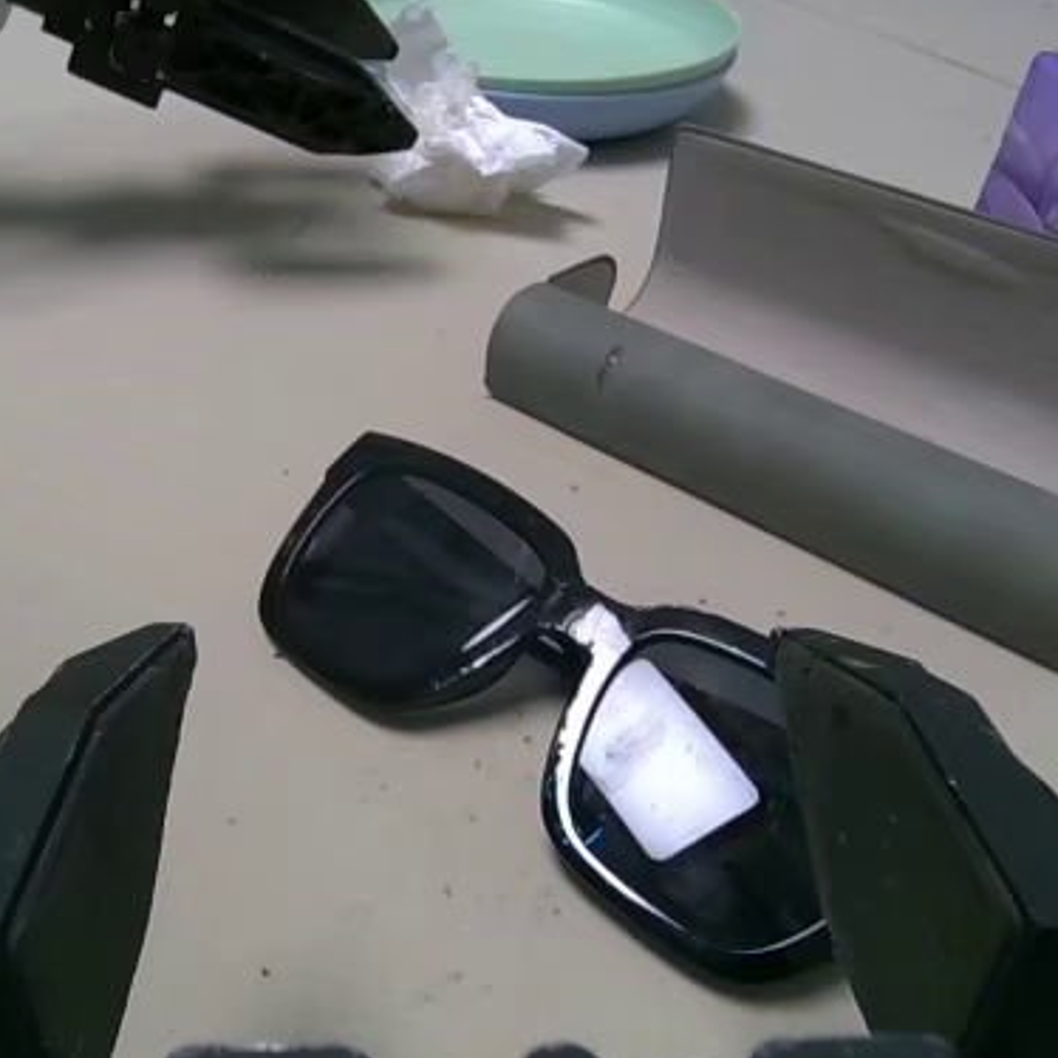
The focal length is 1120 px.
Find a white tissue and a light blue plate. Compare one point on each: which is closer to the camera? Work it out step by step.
White tissue: pixel (476, 154), depth ≈ 36.4 cm
Light blue plate: pixel (601, 117), depth ≈ 41.2 cm
Comparison: 36.4 < 41.2
Closer to the camera: white tissue
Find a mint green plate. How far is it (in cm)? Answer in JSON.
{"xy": [553, 26], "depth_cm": 52.2}
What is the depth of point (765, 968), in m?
0.162
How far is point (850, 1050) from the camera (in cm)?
6.4
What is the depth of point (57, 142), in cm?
40.4
